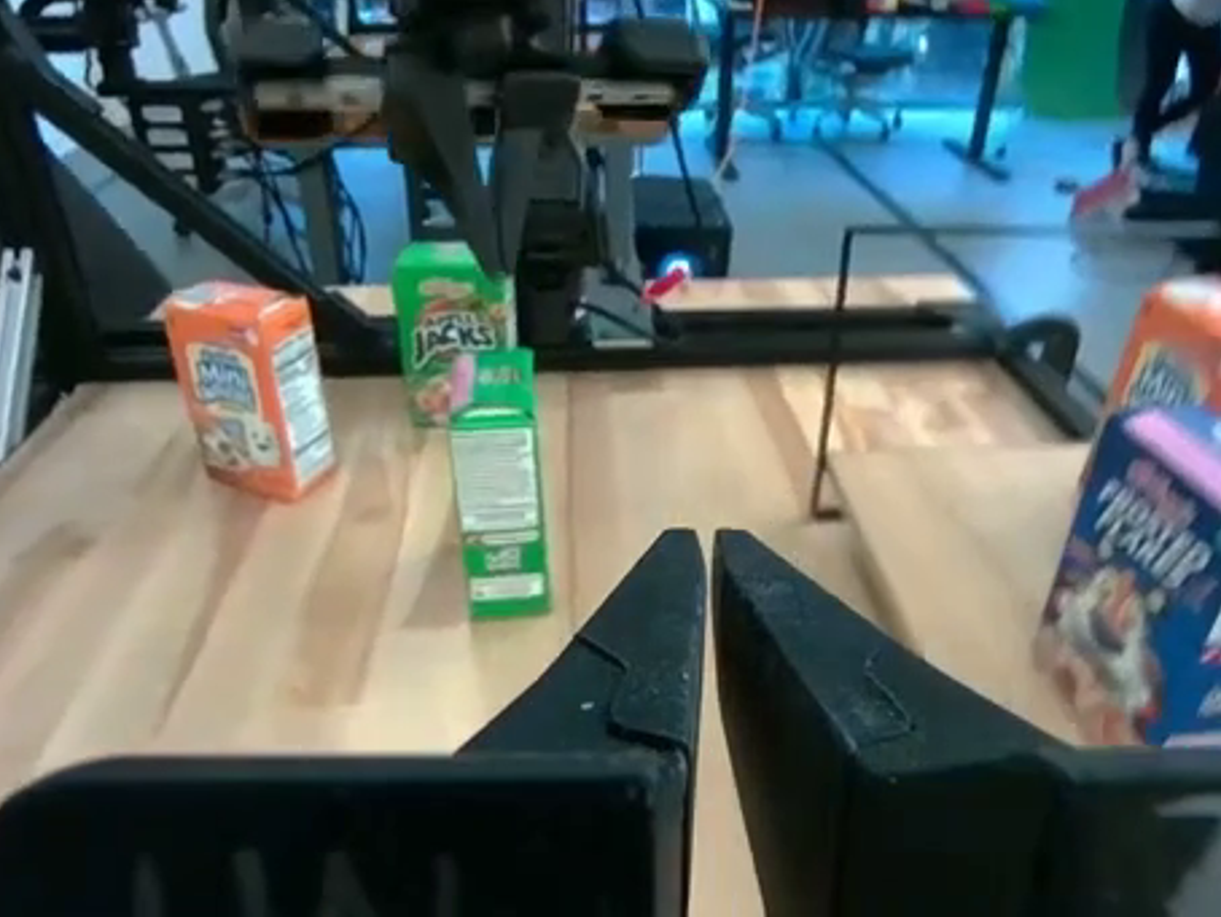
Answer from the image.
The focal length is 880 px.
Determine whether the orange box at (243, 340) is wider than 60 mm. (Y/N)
Y
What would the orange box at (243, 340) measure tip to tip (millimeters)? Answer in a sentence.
I'd guess 133 mm.
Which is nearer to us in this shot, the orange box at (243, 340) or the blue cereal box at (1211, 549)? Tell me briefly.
Going with the blue cereal box.
